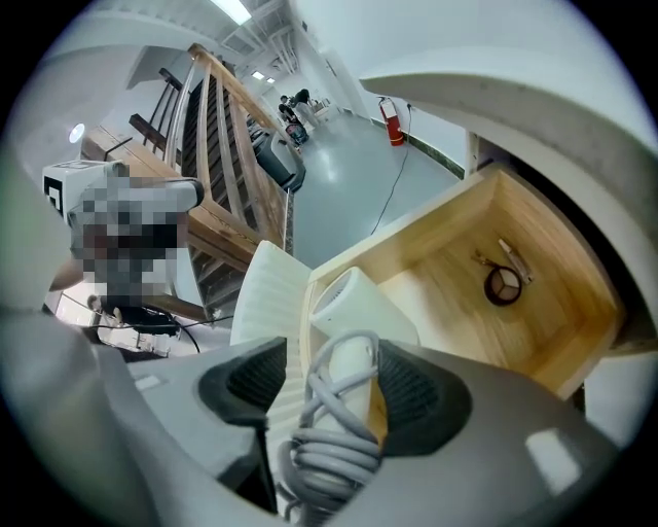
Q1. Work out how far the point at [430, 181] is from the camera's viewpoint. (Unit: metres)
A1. 0.970 metres or so.

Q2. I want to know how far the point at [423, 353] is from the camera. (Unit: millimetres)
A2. Looks like 63 millimetres.

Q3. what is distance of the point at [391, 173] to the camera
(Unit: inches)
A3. 48.1 inches or so.

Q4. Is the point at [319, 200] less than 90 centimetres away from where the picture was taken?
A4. no

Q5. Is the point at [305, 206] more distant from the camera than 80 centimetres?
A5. yes

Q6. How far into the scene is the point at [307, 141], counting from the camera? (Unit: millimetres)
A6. It's about 3029 millimetres away.

